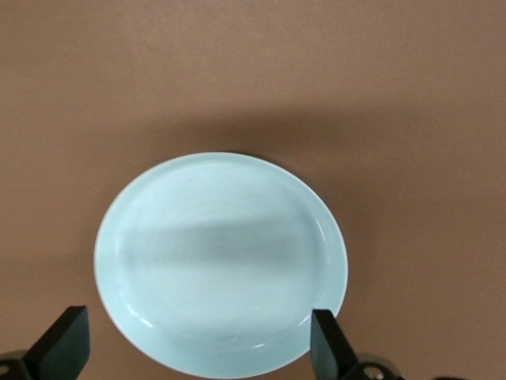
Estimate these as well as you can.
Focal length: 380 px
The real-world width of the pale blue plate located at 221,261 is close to 19.1 centimetres.
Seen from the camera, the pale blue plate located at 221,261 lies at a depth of 29.0 centimetres.
